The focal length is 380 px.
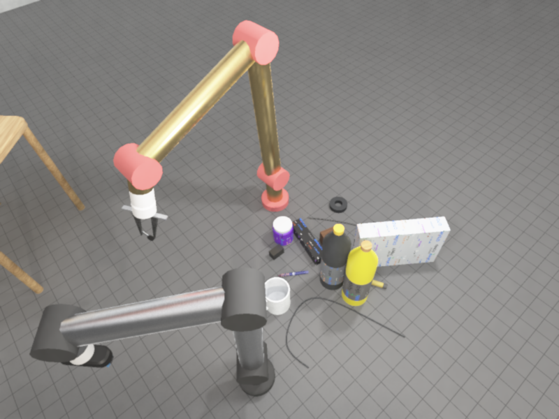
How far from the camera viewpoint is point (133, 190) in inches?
39.26

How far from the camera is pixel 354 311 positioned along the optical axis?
1272 mm

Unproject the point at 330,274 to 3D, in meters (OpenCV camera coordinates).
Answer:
(0.167, 0.210, 1.241)

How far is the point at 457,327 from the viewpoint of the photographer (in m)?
1.228

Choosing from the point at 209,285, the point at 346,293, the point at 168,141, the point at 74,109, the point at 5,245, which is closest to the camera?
the point at 168,141

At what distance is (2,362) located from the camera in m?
1.222

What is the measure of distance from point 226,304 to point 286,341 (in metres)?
0.588

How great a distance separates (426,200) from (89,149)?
1.559 m

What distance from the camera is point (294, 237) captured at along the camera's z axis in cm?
146.9

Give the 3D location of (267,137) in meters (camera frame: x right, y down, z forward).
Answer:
(-0.040, -0.237, 1.261)

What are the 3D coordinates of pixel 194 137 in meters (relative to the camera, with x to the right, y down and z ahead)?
(-0.414, -0.352, 1.858)

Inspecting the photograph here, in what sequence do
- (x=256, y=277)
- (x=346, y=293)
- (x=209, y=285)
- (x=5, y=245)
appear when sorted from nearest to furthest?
(x=256, y=277)
(x=346, y=293)
(x=209, y=285)
(x=5, y=245)

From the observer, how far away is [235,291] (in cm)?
70.4

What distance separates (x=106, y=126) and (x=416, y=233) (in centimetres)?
157.9

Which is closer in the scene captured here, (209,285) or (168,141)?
(168,141)

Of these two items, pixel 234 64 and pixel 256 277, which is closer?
pixel 256 277

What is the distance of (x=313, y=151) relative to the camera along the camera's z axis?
1.759 metres

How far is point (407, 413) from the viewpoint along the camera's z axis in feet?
3.550

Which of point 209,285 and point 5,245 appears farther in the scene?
point 5,245

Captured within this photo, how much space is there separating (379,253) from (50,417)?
1.125m

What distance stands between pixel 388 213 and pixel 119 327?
1.101m

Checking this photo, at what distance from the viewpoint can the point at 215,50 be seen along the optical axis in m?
2.351

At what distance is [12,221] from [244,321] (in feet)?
4.494
